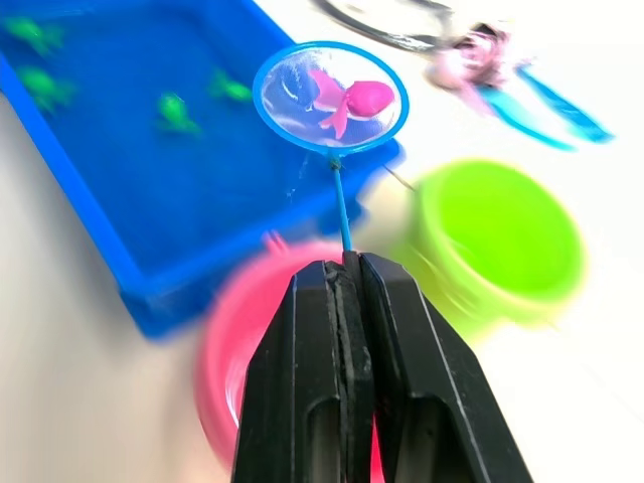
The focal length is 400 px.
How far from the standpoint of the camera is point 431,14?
0.55 m

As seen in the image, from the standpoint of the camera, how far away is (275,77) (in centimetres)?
19.0

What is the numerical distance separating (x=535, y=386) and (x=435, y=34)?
0.45 m

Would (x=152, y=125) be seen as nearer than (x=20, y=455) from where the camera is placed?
No

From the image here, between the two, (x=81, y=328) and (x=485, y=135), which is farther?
(x=485, y=135)

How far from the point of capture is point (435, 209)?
0.22 metres

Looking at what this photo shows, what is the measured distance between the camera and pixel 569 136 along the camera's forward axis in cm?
48.0

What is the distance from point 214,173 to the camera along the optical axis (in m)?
0.29

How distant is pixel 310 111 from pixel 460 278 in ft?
0.38

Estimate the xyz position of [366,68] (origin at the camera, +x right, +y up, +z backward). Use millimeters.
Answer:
(22, 83, -191)

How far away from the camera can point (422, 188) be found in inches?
9.02

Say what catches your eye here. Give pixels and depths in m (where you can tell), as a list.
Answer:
- pink fish (352,100): 0.187 m
- net (331,98)

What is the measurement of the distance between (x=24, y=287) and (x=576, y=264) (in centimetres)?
32.7

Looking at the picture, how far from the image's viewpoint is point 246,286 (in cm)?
18.8

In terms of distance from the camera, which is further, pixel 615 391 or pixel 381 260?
pixel 615 391

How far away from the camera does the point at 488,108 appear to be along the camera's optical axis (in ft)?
1.53

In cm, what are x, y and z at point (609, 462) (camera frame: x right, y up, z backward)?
(19.9, -15.5, -26.8)

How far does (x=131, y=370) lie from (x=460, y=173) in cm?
22.6
